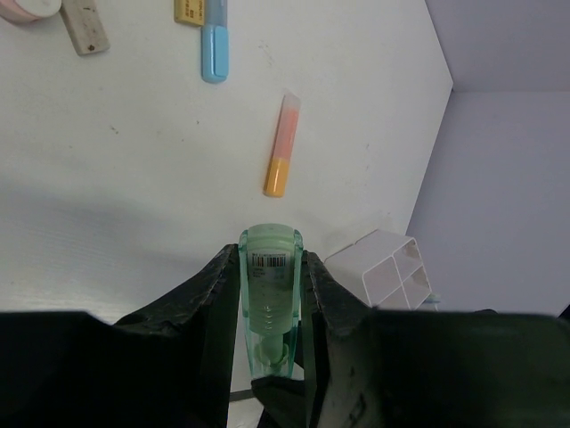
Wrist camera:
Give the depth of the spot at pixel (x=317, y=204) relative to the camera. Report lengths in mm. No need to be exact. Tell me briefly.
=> Close to 498 millimetres.
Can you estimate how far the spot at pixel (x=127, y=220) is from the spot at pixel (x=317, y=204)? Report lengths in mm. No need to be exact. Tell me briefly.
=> Looks like 273 millimetres.
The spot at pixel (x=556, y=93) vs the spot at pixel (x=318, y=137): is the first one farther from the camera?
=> Yes.
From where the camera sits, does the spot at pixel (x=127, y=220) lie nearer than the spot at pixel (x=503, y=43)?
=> Yes.
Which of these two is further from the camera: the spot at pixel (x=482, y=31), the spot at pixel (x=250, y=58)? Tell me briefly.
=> The spot at pixel (x=482, y=31) is further.
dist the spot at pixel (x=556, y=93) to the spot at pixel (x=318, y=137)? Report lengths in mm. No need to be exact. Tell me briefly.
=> 612 millimetres
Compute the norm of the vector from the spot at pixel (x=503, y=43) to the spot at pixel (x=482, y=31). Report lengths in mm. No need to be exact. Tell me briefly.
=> 51 millimetres or so.
